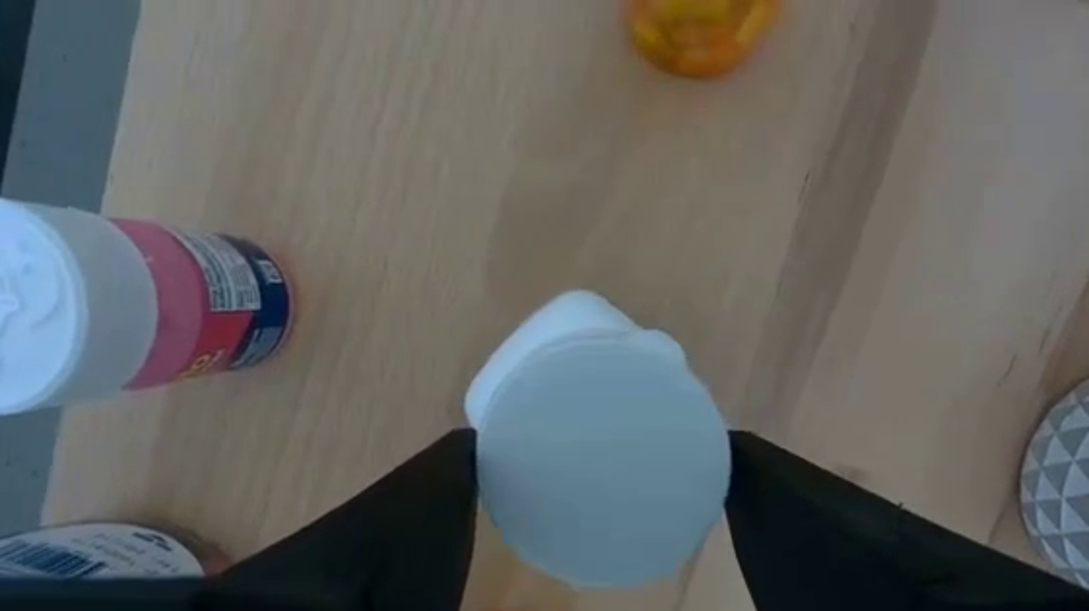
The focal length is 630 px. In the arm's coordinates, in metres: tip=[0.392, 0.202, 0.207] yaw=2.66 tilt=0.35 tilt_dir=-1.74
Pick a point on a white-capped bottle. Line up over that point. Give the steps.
White-capped bottle: at (600, 456)
Going straight down, the gripper lands at: (611, 464)
Gap right in the picture ≈ -0.001 m
Gap up in the picture ≈ 0.005 m
Picture right, in the arm's axes = (cos(yaw), sin(yaw)) = (cos(2.66), sin(2.66)) = (-0.886, 0.463)
Picture up, in the arm's axes = (-sin(yaw), cos(yaw)) = (-0.463, -0.886)
Move = gap right × picture right + gap up × picture up = -0.001 × (-0.886, 0.463) + 0.005 × (-0.463, -0.886) = (-0.001, -0.005) m
New position = tip + move = (0.392, 0.202) + (-0.001, -0.005) = (0.391, 0.197) m
Distance to move = √((-0.001)² + (-0.005)²) = 0.005 m
Lined up before moving (within 0.02 m)? 0.005 < 0.02, so yes
